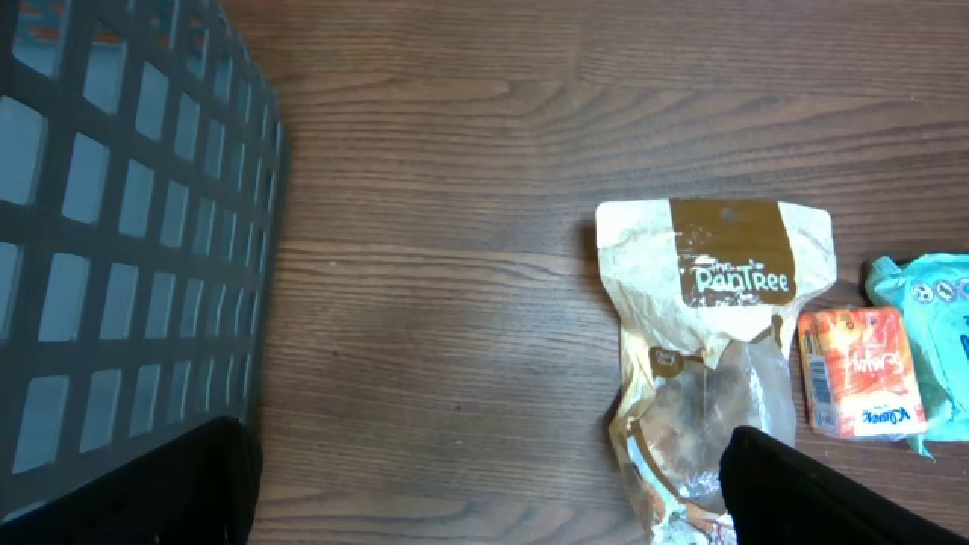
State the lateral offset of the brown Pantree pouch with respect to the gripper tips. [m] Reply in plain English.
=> 0.128 m to the right to line up with the brown Pantree pouch.
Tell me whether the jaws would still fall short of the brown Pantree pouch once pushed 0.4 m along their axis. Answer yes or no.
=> No
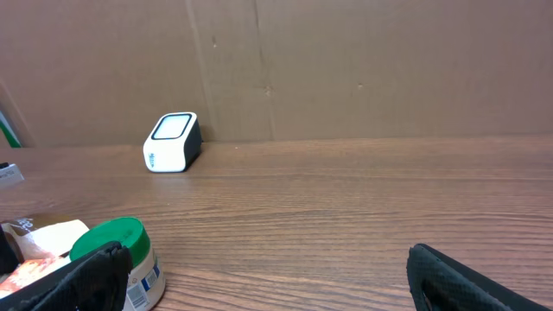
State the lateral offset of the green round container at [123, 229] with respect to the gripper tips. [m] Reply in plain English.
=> 0.150 m to the left to line up with the green round container.
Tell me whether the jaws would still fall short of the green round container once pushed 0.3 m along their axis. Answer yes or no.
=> No
